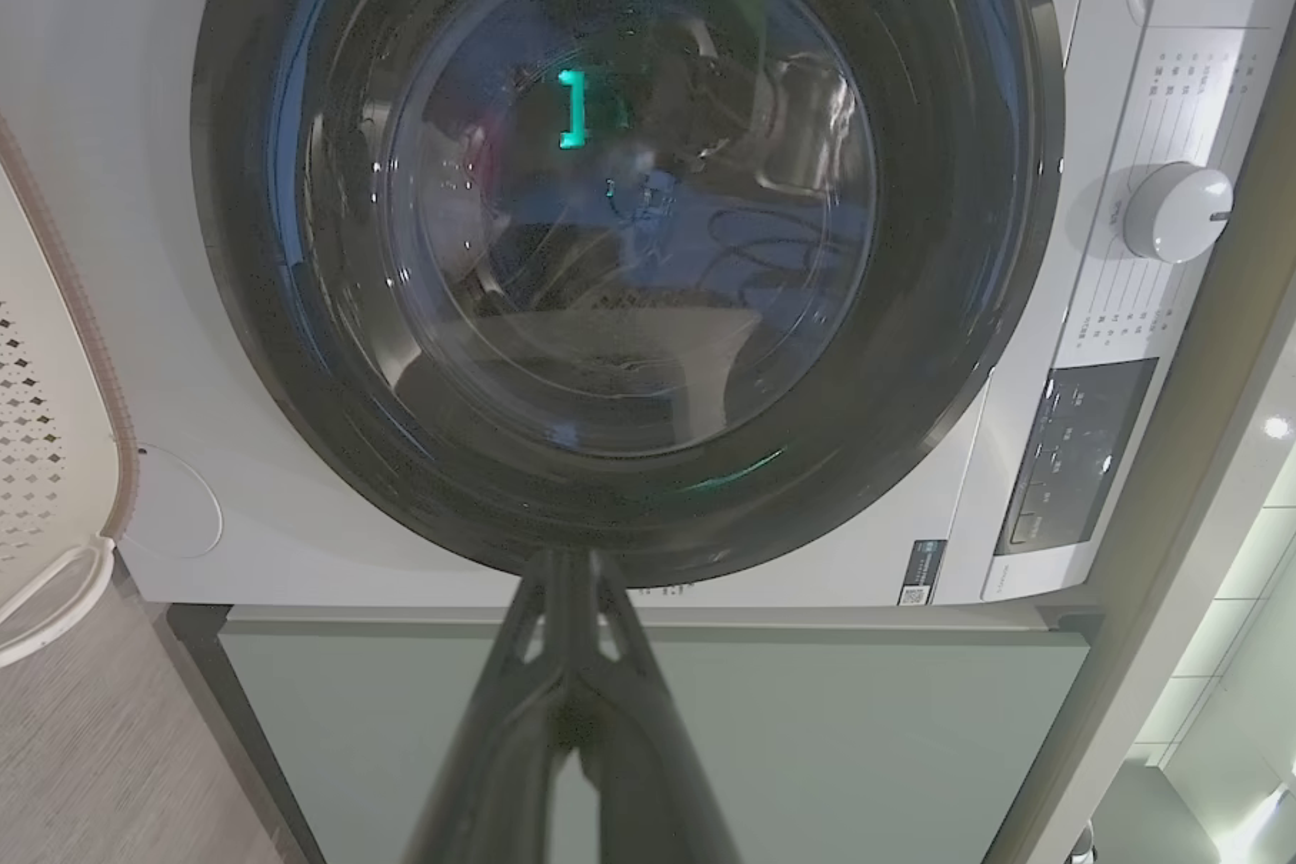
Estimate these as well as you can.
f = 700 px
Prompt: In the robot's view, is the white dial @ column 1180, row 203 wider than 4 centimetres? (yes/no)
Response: Yes

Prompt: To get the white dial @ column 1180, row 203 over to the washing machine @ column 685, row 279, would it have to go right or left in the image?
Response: Left

